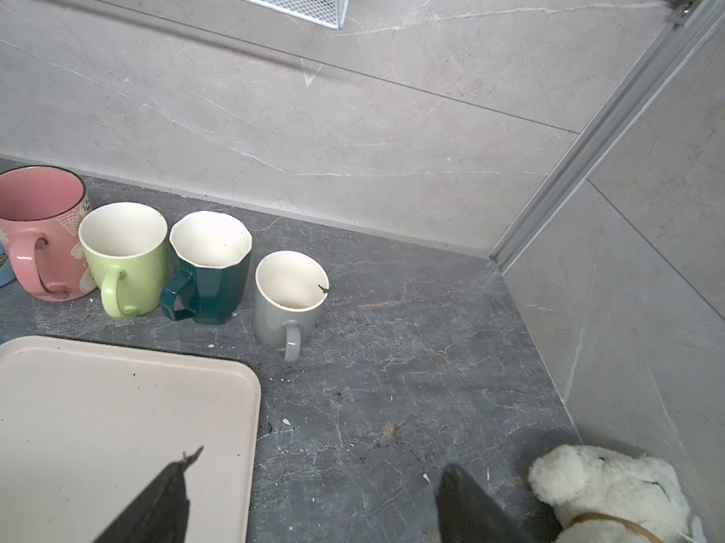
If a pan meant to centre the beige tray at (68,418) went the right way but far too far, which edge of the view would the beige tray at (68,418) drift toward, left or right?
right

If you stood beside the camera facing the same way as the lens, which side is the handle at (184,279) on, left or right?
left

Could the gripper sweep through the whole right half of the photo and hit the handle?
no

